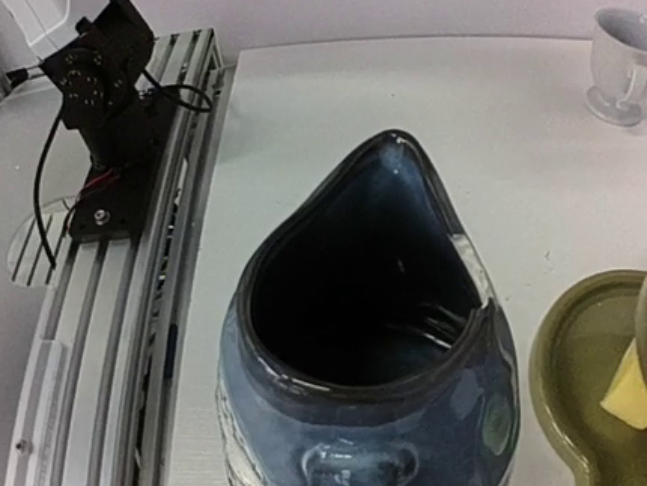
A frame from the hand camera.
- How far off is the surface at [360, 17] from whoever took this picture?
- Relative to the camera, the surface at [360, 17] sits at a depth of 55.6 cm.
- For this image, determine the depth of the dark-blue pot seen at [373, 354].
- The camera sees the dark-blue pot seen at [373, 354] at a depth of 15.1 cm.
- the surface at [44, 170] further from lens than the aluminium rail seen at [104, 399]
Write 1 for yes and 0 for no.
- 1
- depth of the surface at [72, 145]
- The surface at [72, 145] lies at roughly 49.6 cm from the camera.
